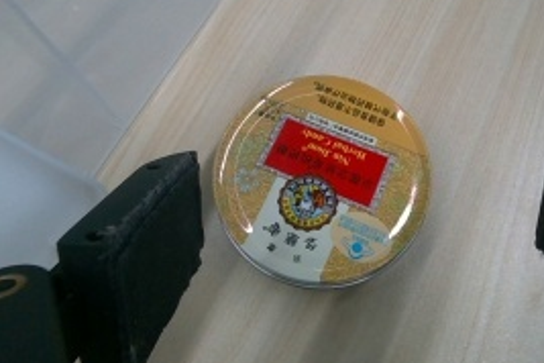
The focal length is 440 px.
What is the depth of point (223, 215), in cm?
13.6
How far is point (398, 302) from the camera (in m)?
0.151
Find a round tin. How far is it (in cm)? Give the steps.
Pixel: (320, 176)
Endpoints: (214, 181), (428, 181)
Apparent size = 428 - 214 = 214 px
Real size ~ 6.8 cm
Depth = focal length * real size / apparent size = 440 * 6.8 / 214 = 14.0 cm
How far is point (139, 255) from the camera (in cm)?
6.9
